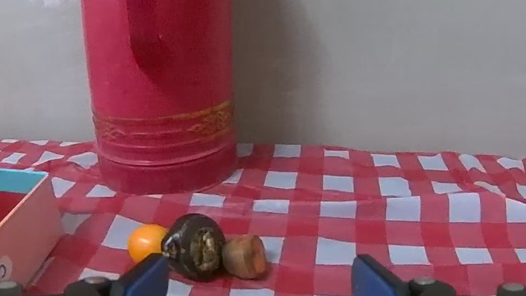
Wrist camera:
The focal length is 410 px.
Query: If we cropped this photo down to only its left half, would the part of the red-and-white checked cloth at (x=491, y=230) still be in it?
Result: no
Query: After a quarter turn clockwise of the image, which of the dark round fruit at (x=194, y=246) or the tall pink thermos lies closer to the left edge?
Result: the dark round fruit
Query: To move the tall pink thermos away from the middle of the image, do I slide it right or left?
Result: left
